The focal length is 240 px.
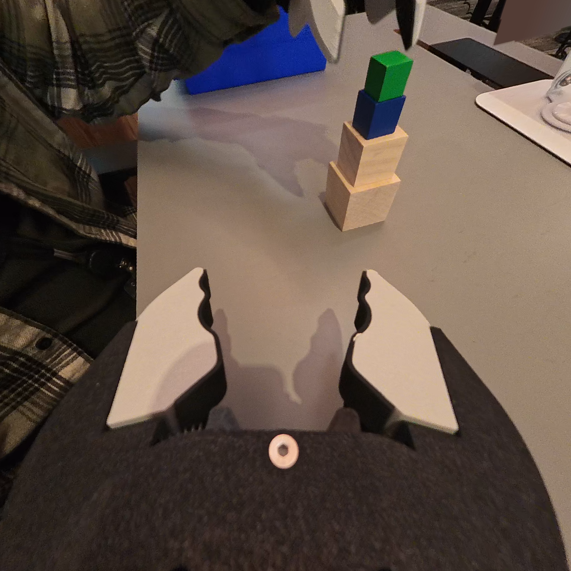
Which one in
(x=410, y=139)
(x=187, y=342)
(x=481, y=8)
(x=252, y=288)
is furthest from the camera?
(x=481, y=8)

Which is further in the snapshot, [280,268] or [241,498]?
[280,268]

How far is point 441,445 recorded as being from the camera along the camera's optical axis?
0.054m

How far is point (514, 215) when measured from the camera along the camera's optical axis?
0.848ft

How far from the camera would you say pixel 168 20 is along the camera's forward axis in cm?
24.1

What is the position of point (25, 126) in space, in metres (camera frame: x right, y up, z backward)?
(-0.275, 0.168, -0.253)

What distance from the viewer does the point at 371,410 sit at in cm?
6.7

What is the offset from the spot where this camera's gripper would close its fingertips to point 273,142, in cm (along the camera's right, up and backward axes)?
(-1.8, 20.2, -21.0)

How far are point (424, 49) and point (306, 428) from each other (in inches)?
28.41

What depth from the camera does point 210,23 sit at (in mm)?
243

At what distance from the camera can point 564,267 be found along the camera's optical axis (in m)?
0.223

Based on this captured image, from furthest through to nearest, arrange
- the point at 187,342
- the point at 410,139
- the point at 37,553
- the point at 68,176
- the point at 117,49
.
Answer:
1. the point at 410,139
2. the point at 68,176
3. the point at 117,49
4. the point at 187,342
5. the point at 37,553

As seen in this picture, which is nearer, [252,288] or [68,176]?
[252,288]

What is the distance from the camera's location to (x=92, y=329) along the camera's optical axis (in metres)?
0.269

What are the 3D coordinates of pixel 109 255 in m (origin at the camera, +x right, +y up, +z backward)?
(-0.220, 0.038, -0.300)

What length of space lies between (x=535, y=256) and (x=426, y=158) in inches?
6.77

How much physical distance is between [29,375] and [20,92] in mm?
285

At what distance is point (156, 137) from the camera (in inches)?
14.84

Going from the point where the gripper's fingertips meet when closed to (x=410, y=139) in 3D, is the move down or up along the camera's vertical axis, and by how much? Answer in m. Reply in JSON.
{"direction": "up", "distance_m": 0.198}

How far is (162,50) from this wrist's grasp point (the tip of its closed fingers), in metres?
0.302

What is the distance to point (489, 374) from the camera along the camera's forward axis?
181mm

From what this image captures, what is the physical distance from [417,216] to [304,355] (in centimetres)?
19.9

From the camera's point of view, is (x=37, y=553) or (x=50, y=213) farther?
(x=50, y=213)

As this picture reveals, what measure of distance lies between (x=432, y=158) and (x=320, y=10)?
0.793ft

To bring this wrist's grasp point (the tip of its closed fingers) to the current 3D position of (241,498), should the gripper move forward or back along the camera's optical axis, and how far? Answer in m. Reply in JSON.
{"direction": "back", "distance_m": 0.101}

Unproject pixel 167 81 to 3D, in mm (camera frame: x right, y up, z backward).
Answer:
(-146, 252, -297)

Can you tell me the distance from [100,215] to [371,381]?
0.364m
